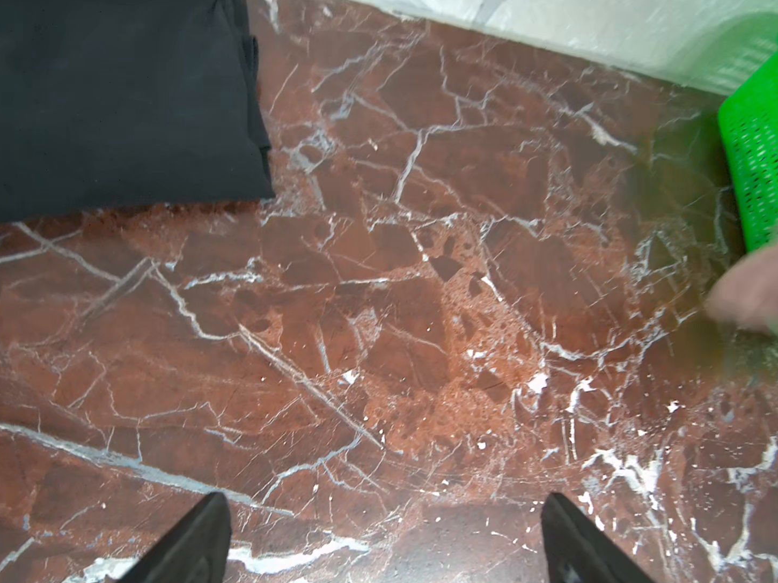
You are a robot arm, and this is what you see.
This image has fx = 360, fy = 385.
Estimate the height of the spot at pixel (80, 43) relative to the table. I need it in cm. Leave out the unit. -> 3.9
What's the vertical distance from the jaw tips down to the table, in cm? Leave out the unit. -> 18.9
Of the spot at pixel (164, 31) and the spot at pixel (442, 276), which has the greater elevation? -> spot at pixel (164, 31)
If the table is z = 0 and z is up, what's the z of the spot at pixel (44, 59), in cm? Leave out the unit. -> 4.1
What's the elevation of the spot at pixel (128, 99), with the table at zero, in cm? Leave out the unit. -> 3.7
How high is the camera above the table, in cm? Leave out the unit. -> 28.9
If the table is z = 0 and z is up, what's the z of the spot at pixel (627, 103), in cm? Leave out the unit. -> 0.0
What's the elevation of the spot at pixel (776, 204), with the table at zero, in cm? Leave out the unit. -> 4.8
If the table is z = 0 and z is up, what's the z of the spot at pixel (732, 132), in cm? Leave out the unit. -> 1.8
